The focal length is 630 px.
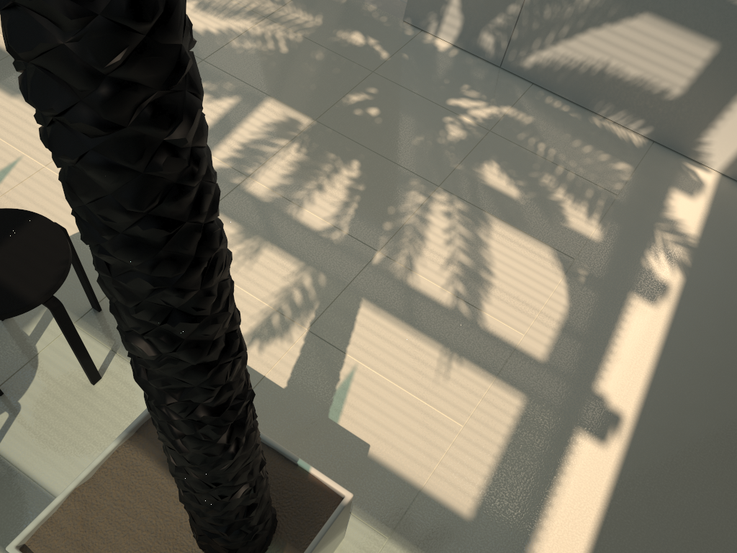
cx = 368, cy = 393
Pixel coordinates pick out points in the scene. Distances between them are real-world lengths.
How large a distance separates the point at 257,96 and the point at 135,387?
2.72m

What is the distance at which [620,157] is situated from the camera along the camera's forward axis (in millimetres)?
5050

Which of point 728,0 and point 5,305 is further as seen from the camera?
point 728,0

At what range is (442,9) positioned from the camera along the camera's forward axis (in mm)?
5449

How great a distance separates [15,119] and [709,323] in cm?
514

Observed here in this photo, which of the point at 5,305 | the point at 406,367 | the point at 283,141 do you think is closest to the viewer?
the point at 5,305

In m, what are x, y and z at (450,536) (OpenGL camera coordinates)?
(0.44, -0.76, -3.36)

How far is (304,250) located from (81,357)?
1.61m

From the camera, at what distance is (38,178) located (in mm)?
4319

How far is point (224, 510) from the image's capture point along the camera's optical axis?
6.50 ft

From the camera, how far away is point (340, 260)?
4.23m

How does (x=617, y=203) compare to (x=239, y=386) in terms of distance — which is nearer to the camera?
(x=239, y=386)

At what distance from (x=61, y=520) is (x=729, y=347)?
4093 mm

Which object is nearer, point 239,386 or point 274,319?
point 239,386

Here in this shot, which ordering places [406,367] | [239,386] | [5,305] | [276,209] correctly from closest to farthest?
1. [239,386]
2. [5,305]
3. [406,367]
4. [276,209]

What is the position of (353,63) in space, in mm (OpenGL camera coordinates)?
(-125, 2787, -5308)

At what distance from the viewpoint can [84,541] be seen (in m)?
2.56

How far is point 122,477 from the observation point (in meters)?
2.70

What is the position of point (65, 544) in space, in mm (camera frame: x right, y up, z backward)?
(-1222, -611, -2534)

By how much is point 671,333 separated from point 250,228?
293 centimetres

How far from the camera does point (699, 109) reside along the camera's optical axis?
16.0 ft

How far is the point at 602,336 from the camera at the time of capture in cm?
413

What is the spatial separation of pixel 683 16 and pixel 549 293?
237cm
